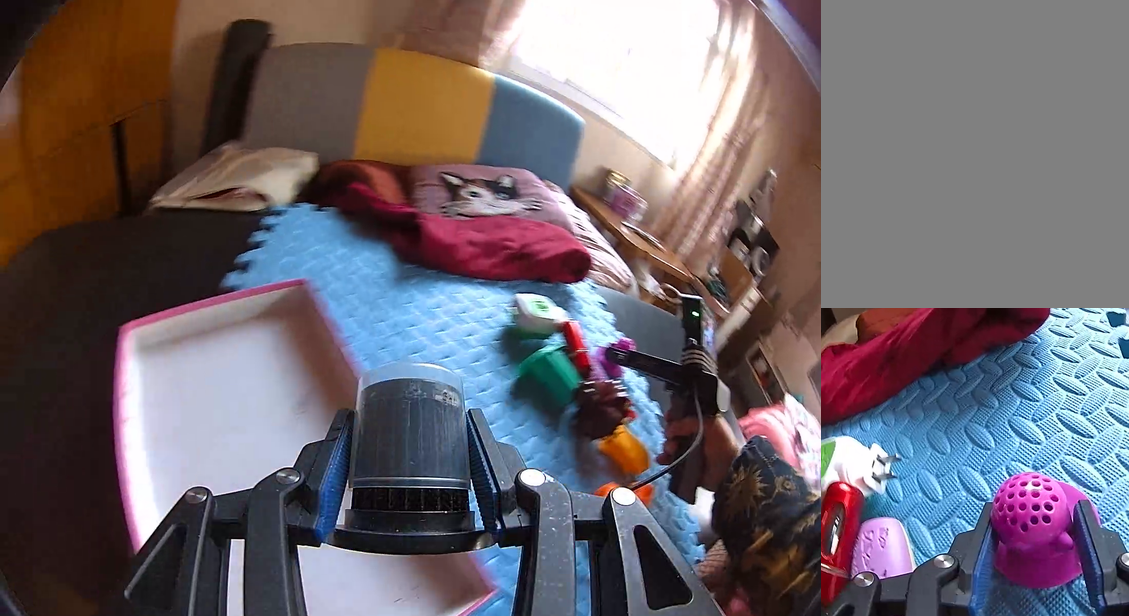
1. Measure the straight-line distance from the blue foam mat located at column 998, row 416 to the purple perforated toy located at column 1033, row 527. Give it in millimeters.
98 mm
2. Range to the folded red cloth located at column 936, row 328 (millimeters)?
188 mm
3. Estimate the true distance between pixel column 1077, row 566 and the folded red cloth located at column 936, row 328. Give it in millimeters.
184 mm
4. Could you check if the blue foam mat located at column 998, row 416 is closer to the camera than 410 mm?
Yep
5. The purple perforated toy located at column 1033, row 527 is how far from the camera (millimeters)?
97 mm
6. the camera and pixel column 1049, row 537 less than 50 mm apart?
Nope
7. pixel column 958, row 451 or pixel column 887, row 403 nearer to camera
Pixel column 958, row 451
